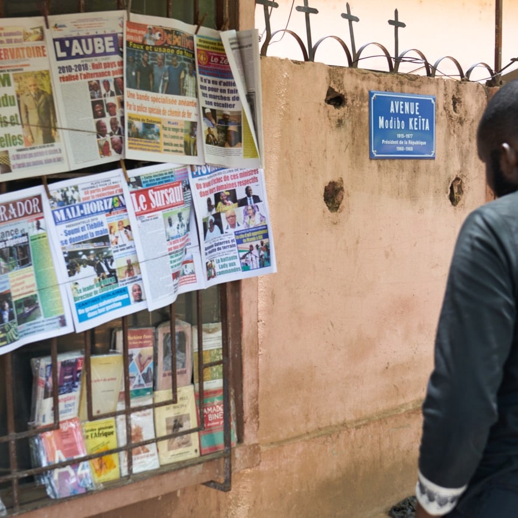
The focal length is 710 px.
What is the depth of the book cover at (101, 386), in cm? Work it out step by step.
Edges: (92, 355), (86, 420)
Physical size: about 24.5 cm
Size in the image = sqrt((92 - 86)^2 + (420 - 355)^2) = 65 px
Distance = focal length * physical size / size in the image = 710 * 24.5 / 65 = 267.6 cm
